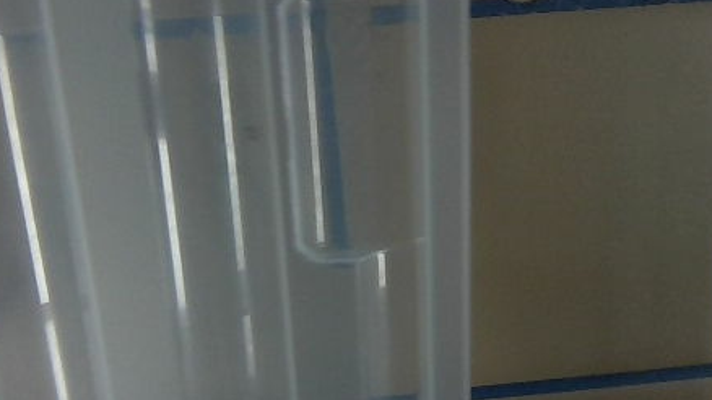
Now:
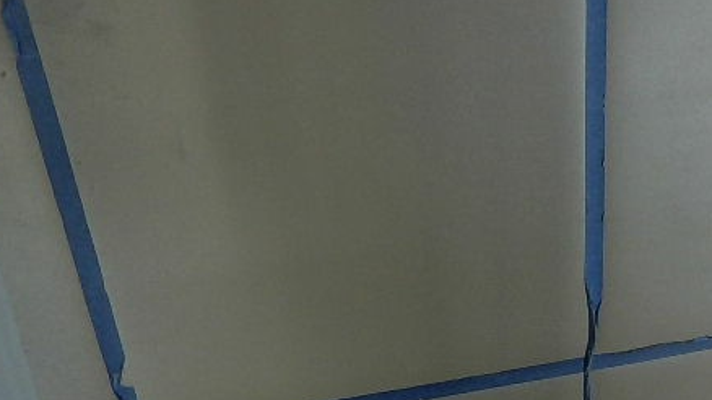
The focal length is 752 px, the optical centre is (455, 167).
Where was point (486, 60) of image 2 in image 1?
[660, 108]
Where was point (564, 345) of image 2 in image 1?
[705, 351]
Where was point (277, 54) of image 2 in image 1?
[502, 97]
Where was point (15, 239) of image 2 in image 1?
[292, 231]
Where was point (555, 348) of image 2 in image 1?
[697, 353]
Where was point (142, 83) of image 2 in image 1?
[401, 116]
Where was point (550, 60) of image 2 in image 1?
[709, 110]
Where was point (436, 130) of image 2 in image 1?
[616, 162]
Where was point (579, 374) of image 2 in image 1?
out of view
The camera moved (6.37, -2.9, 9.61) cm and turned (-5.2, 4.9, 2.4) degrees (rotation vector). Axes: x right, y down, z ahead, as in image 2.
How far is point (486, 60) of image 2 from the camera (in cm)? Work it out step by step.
Match in image 1: (660, 108)
Lens distortion: small
Without the rotation = (660, 108) rotated by (5.2, -4.9, -2.4) degrees = (590, 33)
Shift in x = 590 − 486 = 104 px
Pixels from centre = 590 − 455 = 135 px
Depth = (focal length × move right − pixels from centre × move ahead) ÷ shift = (752 × 6.37 − 135 × 9.61) ÷ 104 = (4790.24 − 1297.35) ÷ 104 = 3492.89 ÷ 104 = 33.6 cm
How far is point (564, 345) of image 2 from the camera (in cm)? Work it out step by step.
Match in image 1: (705, 351)
Lens distortion: small
Without the rotation = (705, 351) rotated by (5.2, -4.9, -2.4) degrees = (638, 268)
Shift in y = 268 − 345 = -77 px
Pixels from centre = 268 − 167 = 101 px
Depth = (focal length × move down − pixels from centre × move ahead) ÷ shift = (752 × (-2.9) − 101 × 9.61) ÷ (-77) = (-2180.8 − 970.61) ÷ (-77) = -3151.41 ÷ (-77) = 40.9 cm
